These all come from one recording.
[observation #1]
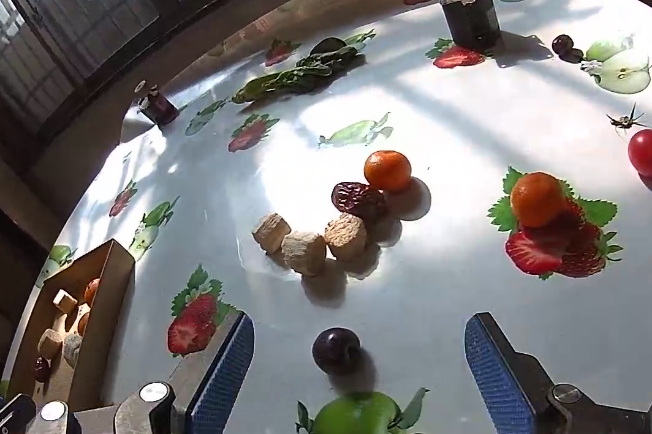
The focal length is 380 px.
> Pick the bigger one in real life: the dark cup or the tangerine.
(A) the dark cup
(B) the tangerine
(A) the dark cup
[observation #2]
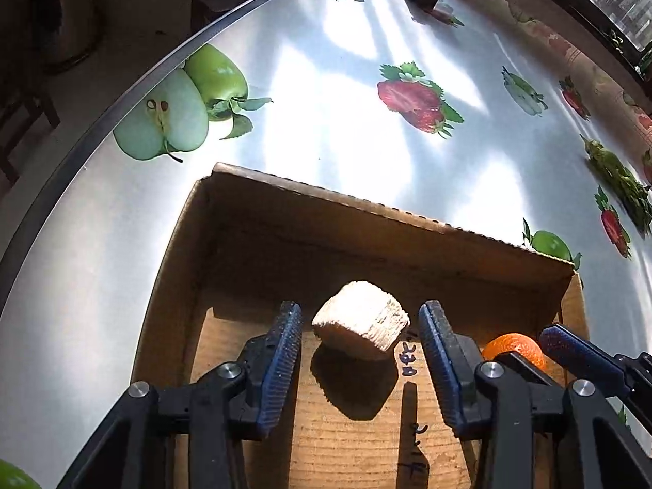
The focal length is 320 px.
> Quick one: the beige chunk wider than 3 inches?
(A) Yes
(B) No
(B) No
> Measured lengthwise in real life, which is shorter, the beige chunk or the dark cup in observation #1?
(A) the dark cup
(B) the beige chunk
(B) the beige chunk
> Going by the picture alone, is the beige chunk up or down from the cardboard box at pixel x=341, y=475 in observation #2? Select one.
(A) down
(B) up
(B) up
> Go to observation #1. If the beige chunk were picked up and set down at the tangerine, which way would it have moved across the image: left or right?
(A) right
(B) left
(A) right
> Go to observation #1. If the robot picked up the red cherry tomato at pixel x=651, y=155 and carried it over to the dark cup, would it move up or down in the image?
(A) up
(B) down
(A) up
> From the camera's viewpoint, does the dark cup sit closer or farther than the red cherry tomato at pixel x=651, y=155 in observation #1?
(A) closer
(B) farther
(B) farther
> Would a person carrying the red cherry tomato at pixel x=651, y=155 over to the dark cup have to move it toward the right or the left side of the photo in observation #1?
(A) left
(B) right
(A) left
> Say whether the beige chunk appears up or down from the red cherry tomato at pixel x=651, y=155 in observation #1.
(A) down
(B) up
(A) down
